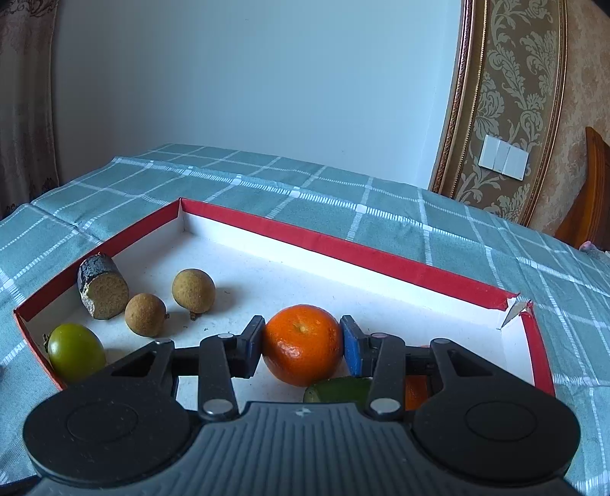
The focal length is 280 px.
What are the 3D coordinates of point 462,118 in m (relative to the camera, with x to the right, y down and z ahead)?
(0.394, -0.334, 0.565)

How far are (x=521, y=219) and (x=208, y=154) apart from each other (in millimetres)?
898

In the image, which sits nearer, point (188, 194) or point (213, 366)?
point (213, 366)

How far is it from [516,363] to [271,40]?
30.80 inches

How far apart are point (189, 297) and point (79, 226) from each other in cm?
21.1

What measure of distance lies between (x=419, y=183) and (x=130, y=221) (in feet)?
2.290

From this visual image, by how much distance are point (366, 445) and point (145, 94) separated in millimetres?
909

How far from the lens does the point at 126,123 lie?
2.248 ft

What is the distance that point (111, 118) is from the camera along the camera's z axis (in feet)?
2.199

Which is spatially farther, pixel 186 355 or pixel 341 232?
pixel 341 232

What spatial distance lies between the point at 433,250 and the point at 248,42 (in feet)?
2.189

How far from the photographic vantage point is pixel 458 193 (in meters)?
0.677

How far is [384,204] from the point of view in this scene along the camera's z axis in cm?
39.4

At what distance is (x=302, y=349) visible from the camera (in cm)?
11.3

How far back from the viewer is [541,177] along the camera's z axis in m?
0.621

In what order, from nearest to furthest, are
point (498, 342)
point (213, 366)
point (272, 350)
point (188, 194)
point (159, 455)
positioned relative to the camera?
point (159, 455) → point (213, 366) → point (272, 350) → point (498, 342) → point (188, 194)

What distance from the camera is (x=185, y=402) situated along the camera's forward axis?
122mm

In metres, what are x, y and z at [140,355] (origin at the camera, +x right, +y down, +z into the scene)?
(-0.051, 0.032, 0.076)

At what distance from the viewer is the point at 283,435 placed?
48mm

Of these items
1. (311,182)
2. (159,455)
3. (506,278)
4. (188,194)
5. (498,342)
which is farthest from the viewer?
(311,182)

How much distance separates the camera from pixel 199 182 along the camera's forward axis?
0.384 m

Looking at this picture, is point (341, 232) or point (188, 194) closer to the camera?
point (341, 232)

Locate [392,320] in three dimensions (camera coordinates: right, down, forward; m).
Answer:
(0.065, 0.048, 0.195)
